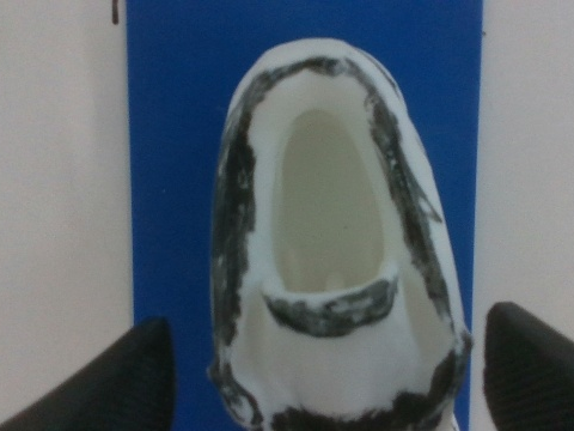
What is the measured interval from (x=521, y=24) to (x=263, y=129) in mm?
91

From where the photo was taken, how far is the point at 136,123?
17.1 centimetres

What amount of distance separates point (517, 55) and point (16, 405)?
190mm

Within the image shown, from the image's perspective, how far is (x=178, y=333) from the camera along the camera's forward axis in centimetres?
17.1

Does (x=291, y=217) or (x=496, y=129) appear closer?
(x=291, y=217)

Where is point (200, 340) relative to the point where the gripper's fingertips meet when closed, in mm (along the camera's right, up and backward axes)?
(-38, -10, -52)

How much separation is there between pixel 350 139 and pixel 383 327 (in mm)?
41

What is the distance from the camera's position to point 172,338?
0.564ft

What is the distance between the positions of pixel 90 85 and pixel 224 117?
43 mm

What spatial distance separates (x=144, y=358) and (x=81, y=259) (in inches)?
3.34

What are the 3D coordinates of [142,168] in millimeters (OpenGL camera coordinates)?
(-44, 15, -171)

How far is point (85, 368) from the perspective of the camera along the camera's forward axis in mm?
95

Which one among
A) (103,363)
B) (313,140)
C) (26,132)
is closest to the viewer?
(103,363)

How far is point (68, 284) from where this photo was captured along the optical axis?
176mm

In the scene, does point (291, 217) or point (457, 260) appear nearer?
point (291, 217)

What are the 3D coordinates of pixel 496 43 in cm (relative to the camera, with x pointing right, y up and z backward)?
(6.1, 5.0, -15.5)

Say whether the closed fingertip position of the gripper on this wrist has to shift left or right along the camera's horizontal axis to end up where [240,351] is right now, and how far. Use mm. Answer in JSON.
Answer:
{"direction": "left", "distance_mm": 20}

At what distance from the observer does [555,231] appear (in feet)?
0.507

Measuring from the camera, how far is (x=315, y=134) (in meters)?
0.117

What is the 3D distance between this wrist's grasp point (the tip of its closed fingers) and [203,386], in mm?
69

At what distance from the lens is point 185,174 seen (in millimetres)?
169

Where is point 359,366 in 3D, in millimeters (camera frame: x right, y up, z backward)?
(13, -28, -98)

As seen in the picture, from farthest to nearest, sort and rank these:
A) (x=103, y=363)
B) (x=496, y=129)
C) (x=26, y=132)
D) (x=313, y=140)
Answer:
1. (x=26, y=132)
2. (x=496, y=129)
3. (x=313, y=140)
4. (x=103, y=363)

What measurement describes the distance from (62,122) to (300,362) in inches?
4.65

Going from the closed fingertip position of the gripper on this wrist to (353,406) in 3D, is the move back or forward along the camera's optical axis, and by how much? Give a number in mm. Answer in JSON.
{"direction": "back", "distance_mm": 20}

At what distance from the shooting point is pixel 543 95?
0.504 ft

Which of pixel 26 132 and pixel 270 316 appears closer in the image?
pixel 270 316
